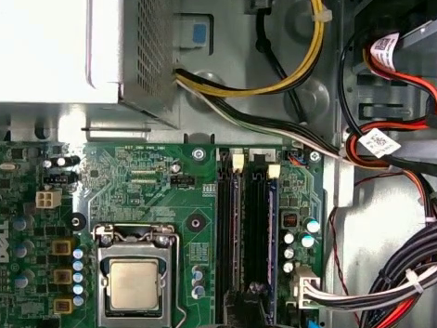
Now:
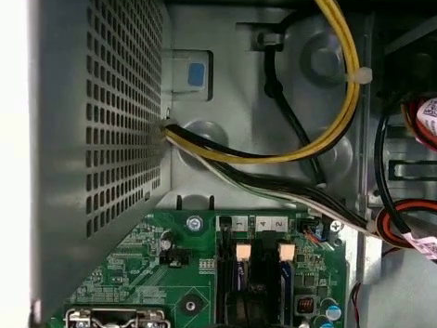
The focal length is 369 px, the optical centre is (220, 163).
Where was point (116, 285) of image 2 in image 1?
[134, 206]
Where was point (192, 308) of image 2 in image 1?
[197, 225]
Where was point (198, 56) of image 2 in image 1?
[201, 18]
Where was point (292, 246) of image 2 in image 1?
[278, 166]
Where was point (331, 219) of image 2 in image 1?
[311, 149]
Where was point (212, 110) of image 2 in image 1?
[213, 63]
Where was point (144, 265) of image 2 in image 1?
[157, 189]
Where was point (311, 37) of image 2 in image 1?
[294, 3]
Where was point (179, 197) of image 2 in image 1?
[185, 135]
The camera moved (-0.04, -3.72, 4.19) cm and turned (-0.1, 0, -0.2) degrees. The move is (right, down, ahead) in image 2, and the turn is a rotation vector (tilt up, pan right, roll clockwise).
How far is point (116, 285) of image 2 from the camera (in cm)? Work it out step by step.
Same point in image 1: (134, 206)
Lens distortion: small
Without the rotation = (134, 206) rotated by (0.1, 0, 0.2) degrees = (134, 205)
Disparity in y = 205 − 285 = -80 px
Pixels from centre = 205 − 163 = 42 px
Depth = (focal length × move down − pixels from centre × move ahead) / disparity = (369 × (-3.72) − 42 × 4.19) / (-80) = (-1372.68 − 175.98) / (-80) = -1548.66 / (-80) = 19.4 cm
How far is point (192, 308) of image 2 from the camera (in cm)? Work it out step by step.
Same point in image 1: (197, 225)
Lens distortion: small
Without the rotation = (197, 225) rotated by (0.1, 0, 0.2) degrees = (197, 224)
Disparity in y = 224 − 308 = -84 px
Pixels from centre = 224 − 163 = 61 px
Depth = (focal length × move down − pixels from centre × move ahead) / disparity = (369 × (-3.72) − 61 × 4.19) / (-84) = (-1372.68 − 255.59) / (-84) = -1628.27 / (-84) = 19.4 cm
